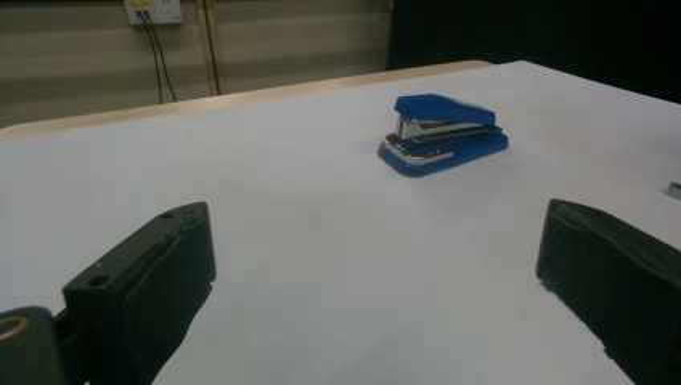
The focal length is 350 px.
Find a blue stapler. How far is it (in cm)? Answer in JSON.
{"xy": [447, 133], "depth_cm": 32.2}
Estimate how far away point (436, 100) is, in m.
0.306
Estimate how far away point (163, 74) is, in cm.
131.0
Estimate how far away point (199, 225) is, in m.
0.081
